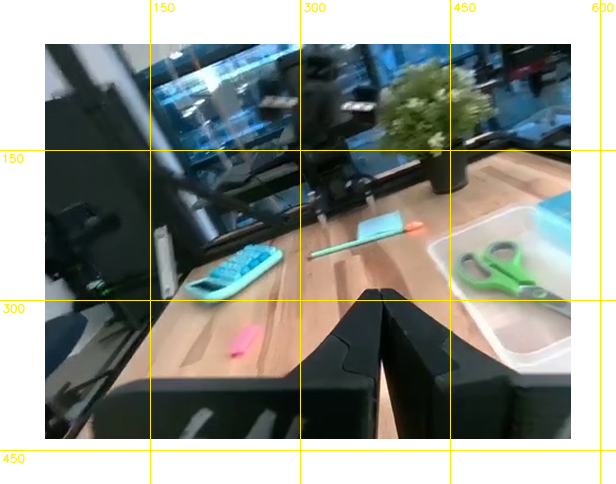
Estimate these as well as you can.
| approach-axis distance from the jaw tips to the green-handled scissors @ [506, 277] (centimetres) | 23.0 |
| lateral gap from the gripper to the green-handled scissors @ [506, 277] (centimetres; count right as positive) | +15.1 |
